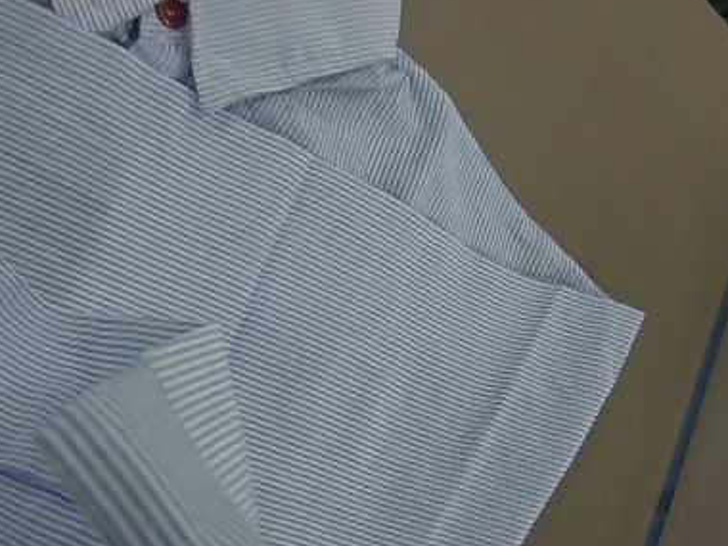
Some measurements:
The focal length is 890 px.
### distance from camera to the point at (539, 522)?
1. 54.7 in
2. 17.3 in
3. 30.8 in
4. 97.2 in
2

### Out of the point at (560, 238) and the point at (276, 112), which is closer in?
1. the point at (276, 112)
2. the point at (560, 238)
1

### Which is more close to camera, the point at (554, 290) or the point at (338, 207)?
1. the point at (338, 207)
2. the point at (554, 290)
1

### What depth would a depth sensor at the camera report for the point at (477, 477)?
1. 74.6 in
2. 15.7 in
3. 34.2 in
2

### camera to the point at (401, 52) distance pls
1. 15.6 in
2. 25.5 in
1

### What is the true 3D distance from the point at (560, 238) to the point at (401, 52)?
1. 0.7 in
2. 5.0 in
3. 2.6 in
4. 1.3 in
2

